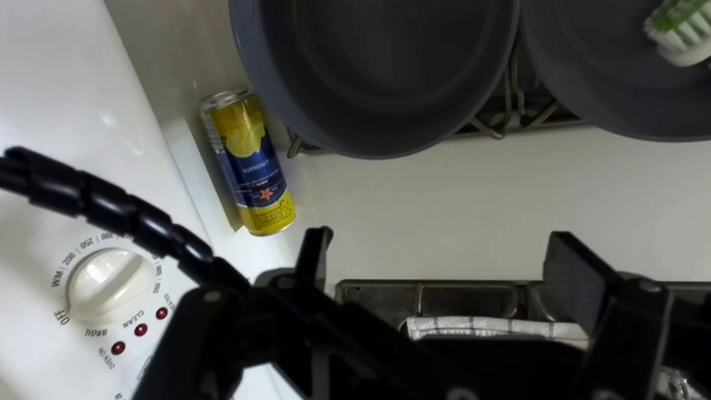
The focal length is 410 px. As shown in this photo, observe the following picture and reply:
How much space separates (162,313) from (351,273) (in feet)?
0.772

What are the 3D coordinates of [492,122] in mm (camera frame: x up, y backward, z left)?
(70, -369, -123)

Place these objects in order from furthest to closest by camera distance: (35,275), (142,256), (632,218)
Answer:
(632,218), (142,256), (35,275)

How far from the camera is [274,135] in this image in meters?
0.432

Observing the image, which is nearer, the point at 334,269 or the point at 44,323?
the point at 44,323

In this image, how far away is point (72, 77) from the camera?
25.9 cm

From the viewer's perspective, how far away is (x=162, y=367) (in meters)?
0.084

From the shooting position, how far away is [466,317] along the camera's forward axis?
437mm

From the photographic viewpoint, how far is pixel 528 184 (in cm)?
38.6

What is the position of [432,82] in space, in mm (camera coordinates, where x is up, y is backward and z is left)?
(90, -311, -59)

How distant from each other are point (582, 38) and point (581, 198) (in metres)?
0.156

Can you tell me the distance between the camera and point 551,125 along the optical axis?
349 mm

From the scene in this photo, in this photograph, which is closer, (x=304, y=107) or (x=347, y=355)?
(x=347, y=355)

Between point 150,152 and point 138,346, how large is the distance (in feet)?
0.473

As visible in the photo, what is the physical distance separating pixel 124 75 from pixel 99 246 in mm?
119

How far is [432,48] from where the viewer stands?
0.997ft

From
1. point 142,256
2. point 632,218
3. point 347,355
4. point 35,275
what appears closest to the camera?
point 347,355

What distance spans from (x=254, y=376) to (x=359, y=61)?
0.316 metres

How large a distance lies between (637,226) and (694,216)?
43mm

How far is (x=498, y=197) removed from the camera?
0.400 m

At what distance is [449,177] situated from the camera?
405mm

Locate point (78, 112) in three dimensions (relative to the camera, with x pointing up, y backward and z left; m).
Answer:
(0.055, -0.262, 0.176)

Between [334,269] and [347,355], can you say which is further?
[334,269]
